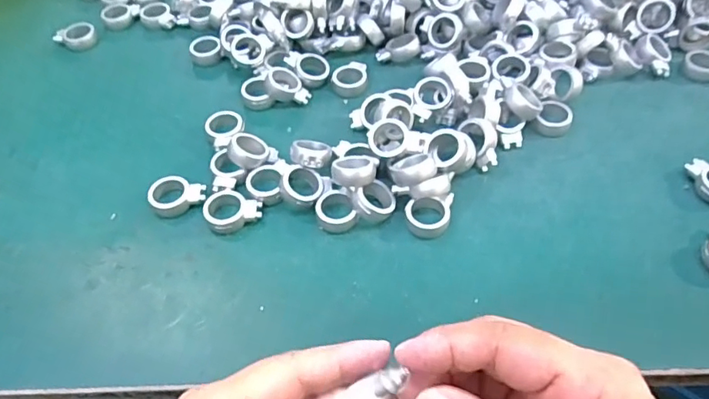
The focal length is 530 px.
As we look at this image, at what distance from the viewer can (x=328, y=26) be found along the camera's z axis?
0.412 m

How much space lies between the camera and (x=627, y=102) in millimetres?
372

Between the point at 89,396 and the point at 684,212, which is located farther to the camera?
the point at 684,212

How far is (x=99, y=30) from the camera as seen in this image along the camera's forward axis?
1.460 feet

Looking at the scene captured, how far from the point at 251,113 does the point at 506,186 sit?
186 mm

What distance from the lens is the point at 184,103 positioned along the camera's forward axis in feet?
1.288

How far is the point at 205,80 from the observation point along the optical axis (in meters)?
0.410

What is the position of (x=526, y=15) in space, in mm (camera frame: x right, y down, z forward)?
(126, -135, 386)

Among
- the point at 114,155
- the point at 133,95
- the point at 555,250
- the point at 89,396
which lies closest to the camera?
the point at 89,396

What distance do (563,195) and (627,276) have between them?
2.43 inches

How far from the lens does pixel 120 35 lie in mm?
448

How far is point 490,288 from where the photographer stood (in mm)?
285

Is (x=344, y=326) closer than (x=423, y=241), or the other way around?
(x=344, y=326)

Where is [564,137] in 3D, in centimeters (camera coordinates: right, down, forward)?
(14.0, -4.1, 35.1)

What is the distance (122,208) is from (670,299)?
0.319m

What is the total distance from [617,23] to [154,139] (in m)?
0.347

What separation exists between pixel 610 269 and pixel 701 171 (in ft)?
0.307

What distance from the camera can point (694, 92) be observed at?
14.77 inches

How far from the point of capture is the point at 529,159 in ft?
1.116

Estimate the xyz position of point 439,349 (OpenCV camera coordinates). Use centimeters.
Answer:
(3.1, 5.4, 19.1)

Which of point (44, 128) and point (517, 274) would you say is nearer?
point (517, 274)

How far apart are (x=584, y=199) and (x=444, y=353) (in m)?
0.176

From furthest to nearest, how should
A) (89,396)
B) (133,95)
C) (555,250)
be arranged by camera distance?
1. (133,95)
2. (555,250)
3. (89,396)
